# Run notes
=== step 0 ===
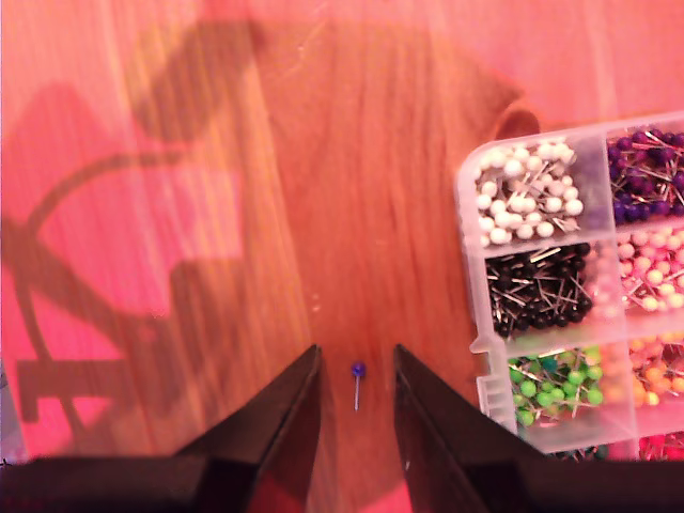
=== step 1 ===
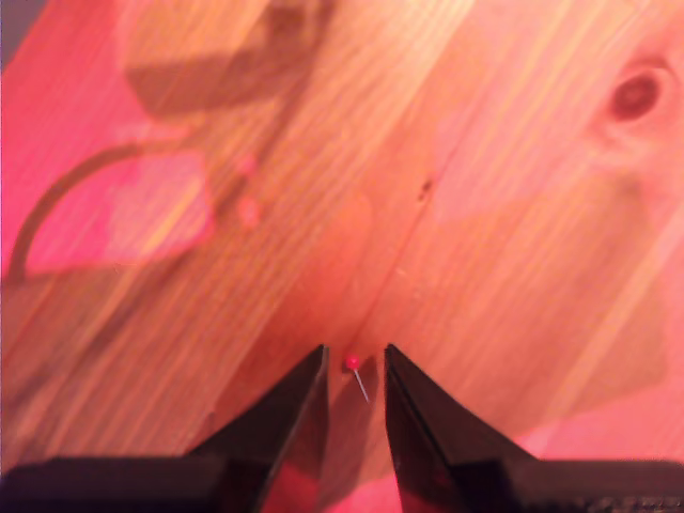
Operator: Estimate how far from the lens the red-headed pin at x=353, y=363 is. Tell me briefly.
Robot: Approximately 5.4 inches.
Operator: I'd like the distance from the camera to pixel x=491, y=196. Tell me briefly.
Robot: It's roughly 5.4 inches from the lens.
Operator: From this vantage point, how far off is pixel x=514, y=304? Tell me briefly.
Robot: Maybe 5.6 inches.
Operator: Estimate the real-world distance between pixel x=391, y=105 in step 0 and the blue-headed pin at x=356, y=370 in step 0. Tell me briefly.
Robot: Straight line: 2.9 inches.
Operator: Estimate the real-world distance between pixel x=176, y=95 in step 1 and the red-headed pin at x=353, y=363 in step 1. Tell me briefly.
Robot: That's roughly 3.3 inches.
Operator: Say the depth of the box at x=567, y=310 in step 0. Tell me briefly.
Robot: The box at x=567, y=310 in step 0 sits about 5.1 inches away.
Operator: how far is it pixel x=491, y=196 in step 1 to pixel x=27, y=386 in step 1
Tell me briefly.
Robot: Roughly 5.2 inches in a straight line.
